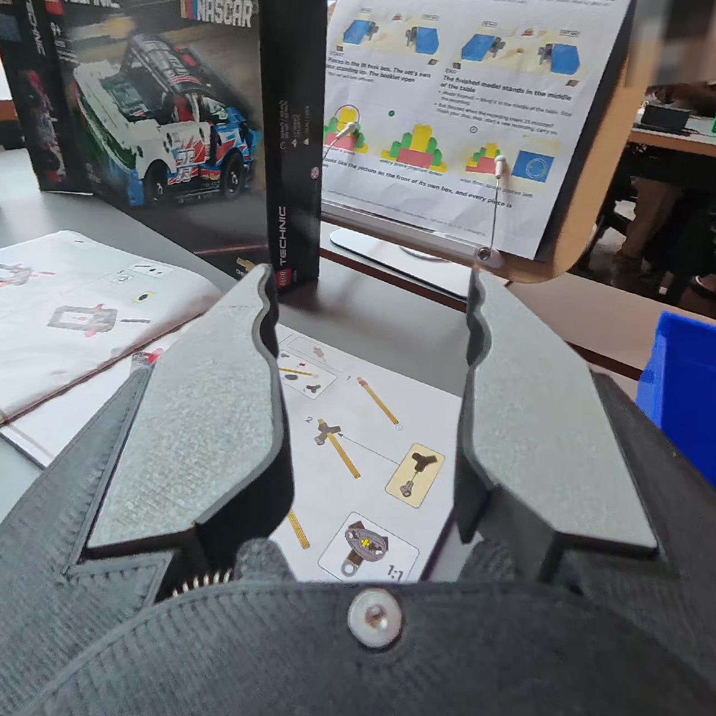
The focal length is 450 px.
quick q: the wooden stand located at x=580, y=232 farther from cam than the point at x=529, y=547? (yes/no)

Yes

between the point at x=289, y=146 and the point at x=340, y=259 which is further from camera

Farther: the point at x=340, y=259

How much distance separates the camera from the point at x=277, y=56 (cm)?

Around 31.6 cm.

please estimate depth for the point at x=503, y=447
I need it in cm.

I'd say 7.6 cm.

What's the camera's distance to the point at x=523, y=186 (cm)?

I'd say 38.4 cm.

What is the depth value of the point at x=225, y=46 (cm)?

Close to 32.9 cm.

